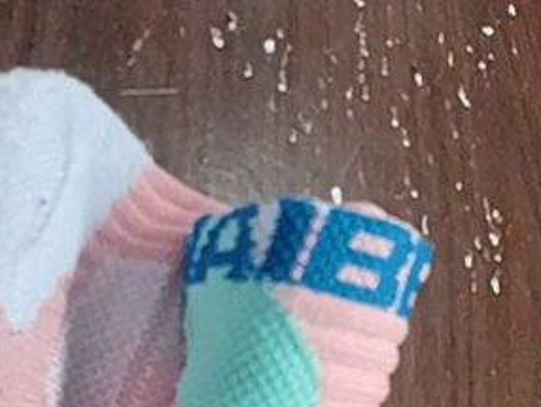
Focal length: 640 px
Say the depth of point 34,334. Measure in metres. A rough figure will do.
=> I'd estimate 0.09m.
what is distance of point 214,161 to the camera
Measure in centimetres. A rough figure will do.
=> Somewhere near 13cm.
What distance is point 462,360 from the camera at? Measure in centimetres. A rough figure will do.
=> Roughly 16cm from the viewpoint.
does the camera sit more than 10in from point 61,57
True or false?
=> false
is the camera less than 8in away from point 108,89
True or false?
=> true
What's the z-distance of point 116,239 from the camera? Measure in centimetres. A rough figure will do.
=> Depth: 10cm.
